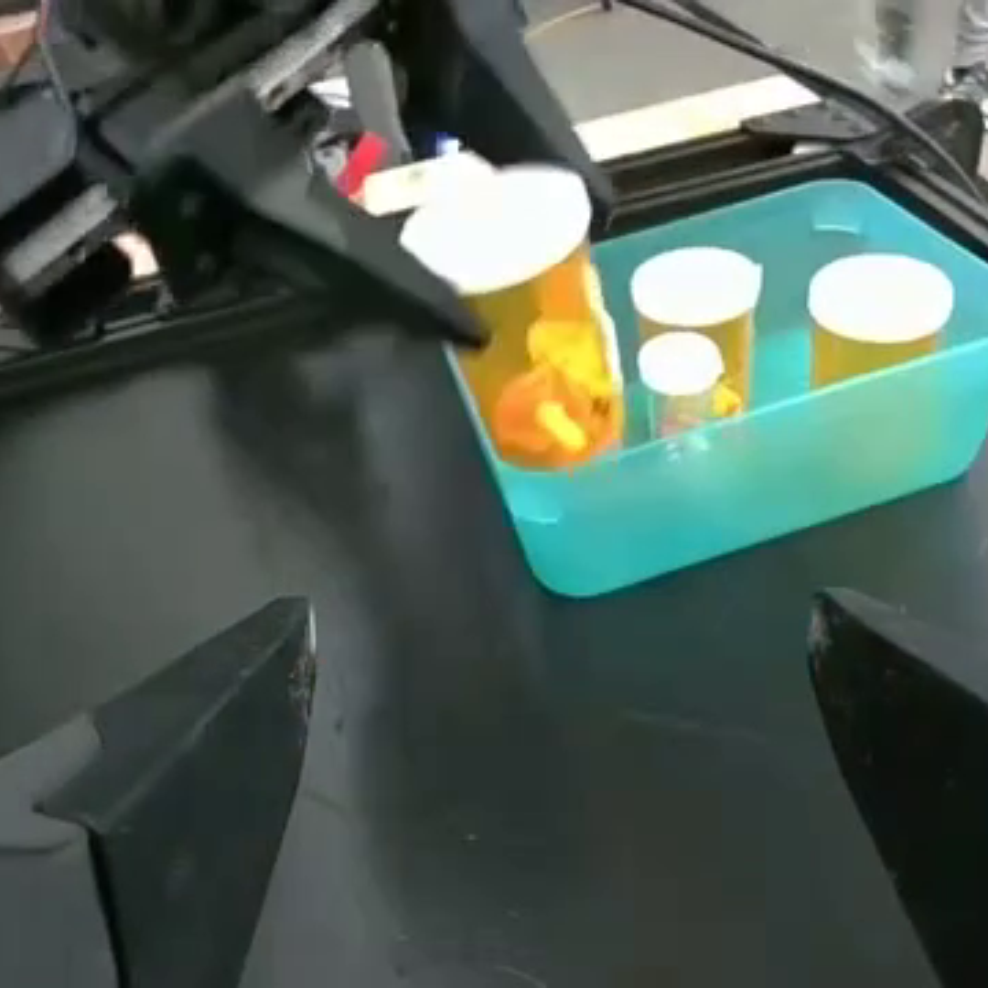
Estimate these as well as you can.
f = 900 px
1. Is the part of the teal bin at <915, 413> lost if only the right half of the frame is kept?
no
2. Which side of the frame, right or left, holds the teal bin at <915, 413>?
right
